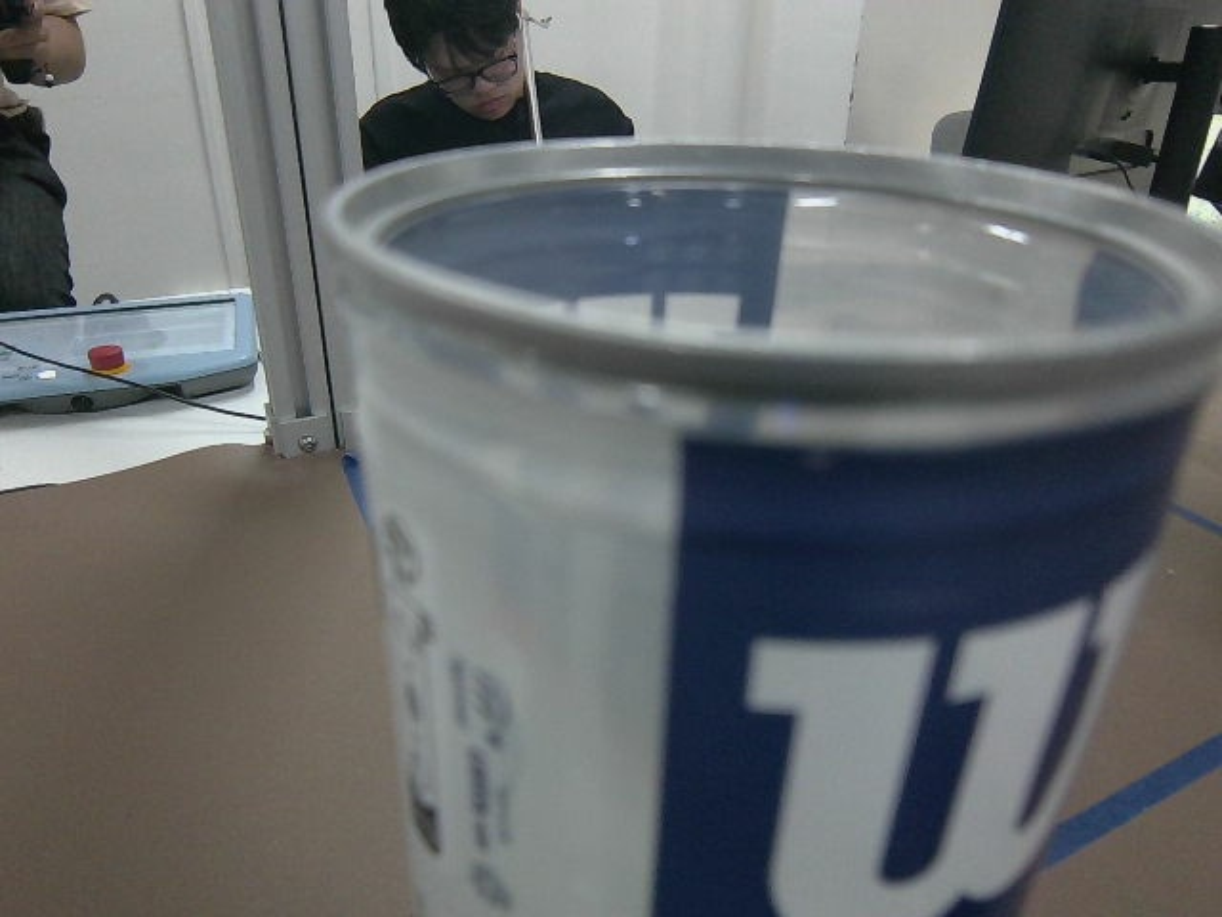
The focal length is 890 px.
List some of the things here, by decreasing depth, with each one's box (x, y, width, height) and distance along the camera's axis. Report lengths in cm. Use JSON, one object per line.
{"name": "black computer monitor", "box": [962, 0, 260, 204], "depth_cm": 94.3}
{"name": "red emergency stop button", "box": [88, 344, 42, 30], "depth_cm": 79.2}

